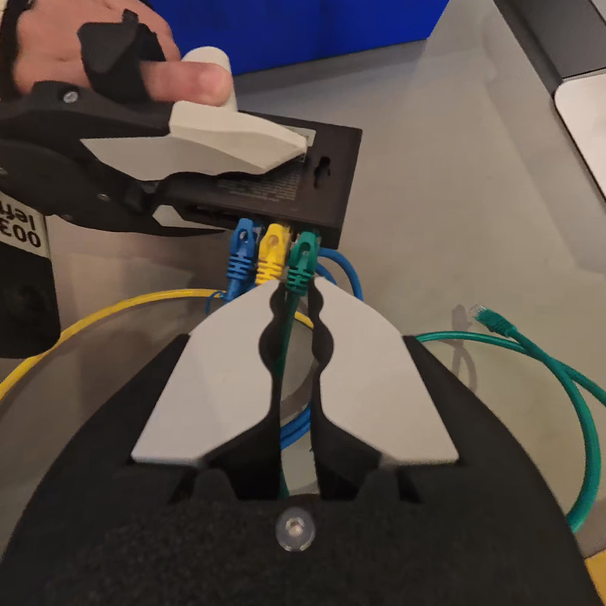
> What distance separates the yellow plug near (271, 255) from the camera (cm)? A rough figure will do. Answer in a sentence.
The camera is separated from the yellow plug near (271, 255) by 15 centimeters.
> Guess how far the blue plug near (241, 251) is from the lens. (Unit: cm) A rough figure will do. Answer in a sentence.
Along the camera's viewing axis, the blue plug near (241, 251) is 15 centimeters out.
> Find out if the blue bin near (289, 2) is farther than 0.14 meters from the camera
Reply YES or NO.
YES
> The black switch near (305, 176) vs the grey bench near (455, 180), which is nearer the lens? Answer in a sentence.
Of the black switch near (305, 176) and the grey bench near (455, 180), the shallower in depth is the black switch.
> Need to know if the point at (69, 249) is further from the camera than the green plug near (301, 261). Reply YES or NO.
YES
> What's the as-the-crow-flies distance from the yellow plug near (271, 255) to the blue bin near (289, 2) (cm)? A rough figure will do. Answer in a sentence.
Going straight from the yellow plug near (271, 255) to the blue bin near (289, 2) covers 25 centimeters.
